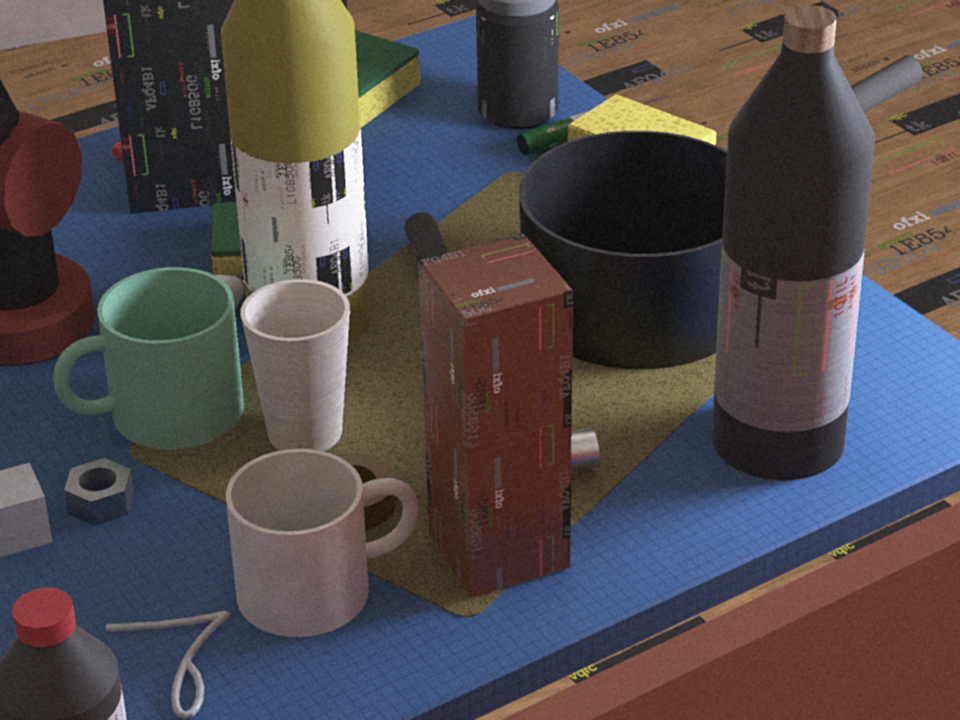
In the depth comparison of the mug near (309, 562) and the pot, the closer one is the mug.
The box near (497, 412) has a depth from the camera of 128 cm.
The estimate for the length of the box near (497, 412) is 22 cm.
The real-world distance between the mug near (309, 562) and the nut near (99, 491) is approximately 19 cm.
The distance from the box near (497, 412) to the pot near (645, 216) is 42 cm.
